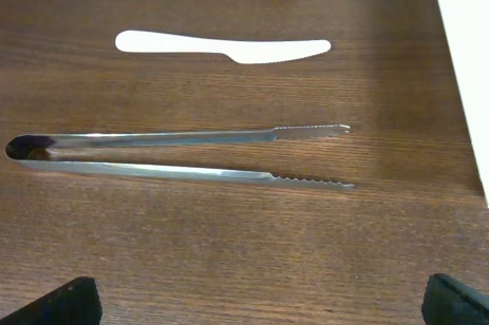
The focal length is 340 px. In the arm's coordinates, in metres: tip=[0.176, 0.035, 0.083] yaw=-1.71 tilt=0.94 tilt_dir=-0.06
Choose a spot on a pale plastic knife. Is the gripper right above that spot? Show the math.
Pale plastic knife: at (142, 41)
Going straight down, the gripper lands at: (279, 320)
Gap right in the image ≈ -0.114 m
Gap up in the image ≈ 0.213 m
Image right, in the arm's axes = (cos(yaw), sin(yaw)) = (cos(-1.71), sin(-1.71)) = (-0.139, -0.990)
Image up, in the arm's axes = (-sin(yaw), cos(yaw)) = (0.990, -0.139)
Move = gap right · image right + gap up · image up = -0.114 · (-0.139, -0.990) + 0.213 · (0.990, -0.139) = (0.227, 0.083) m
New position = tip + move = (0.176, 0.035) + (0.227, 0.083) = (0.403, 0.118) m
Length of the move = √(0.227² + 0.083²) = 0.242 m
Lined up (within 0.02 m)? 0.242 ≥ 0.02, so no
